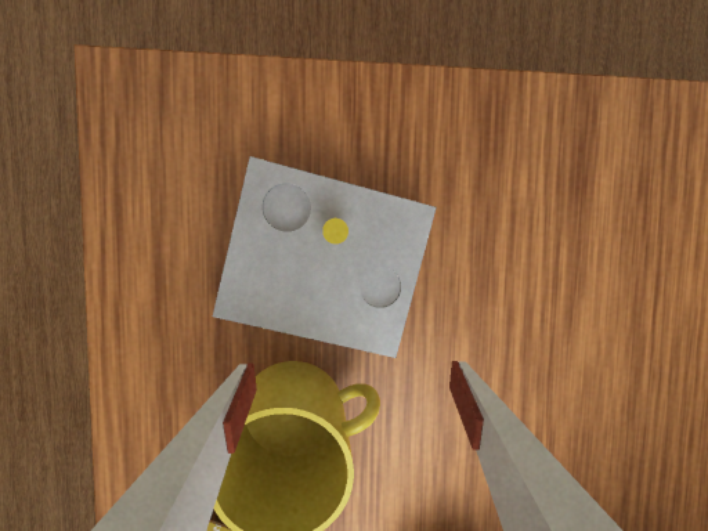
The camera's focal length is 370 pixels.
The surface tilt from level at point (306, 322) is 0 deg.
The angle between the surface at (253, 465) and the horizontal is 89 deg.
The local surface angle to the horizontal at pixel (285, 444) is 0 deg.
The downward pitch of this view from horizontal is 83 deg.
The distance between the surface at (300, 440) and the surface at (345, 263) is 7 inches.
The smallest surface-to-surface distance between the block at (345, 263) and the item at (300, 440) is 1 inch.
